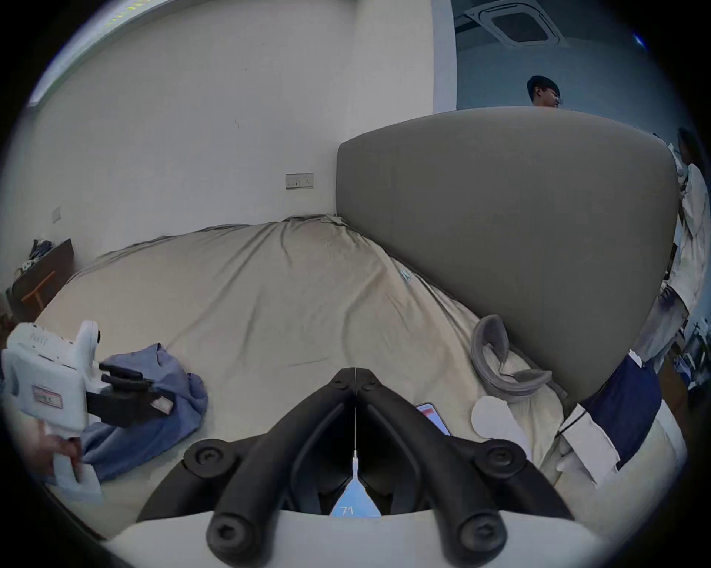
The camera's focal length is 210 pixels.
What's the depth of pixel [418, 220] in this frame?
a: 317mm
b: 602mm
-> b
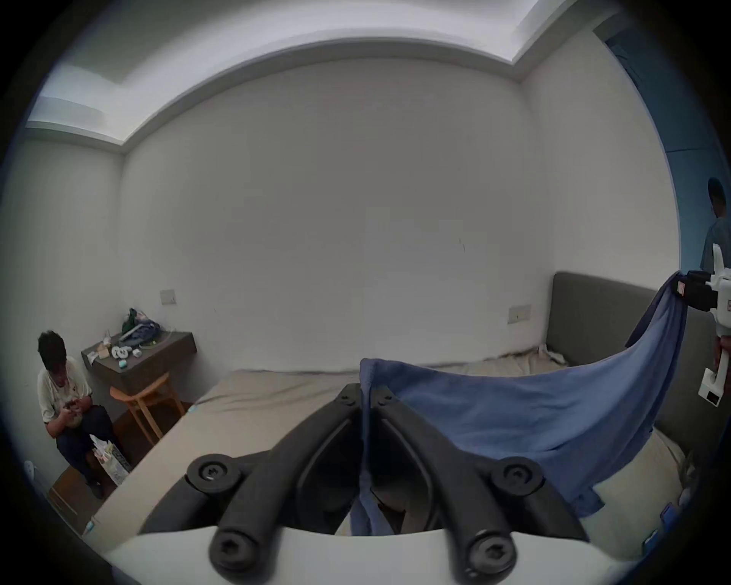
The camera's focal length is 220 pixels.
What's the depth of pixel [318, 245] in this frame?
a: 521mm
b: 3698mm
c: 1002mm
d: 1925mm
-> c
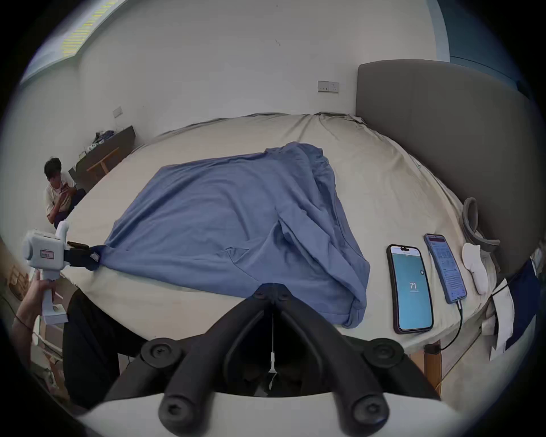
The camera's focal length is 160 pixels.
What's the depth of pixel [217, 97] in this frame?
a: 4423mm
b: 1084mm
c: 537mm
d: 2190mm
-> b
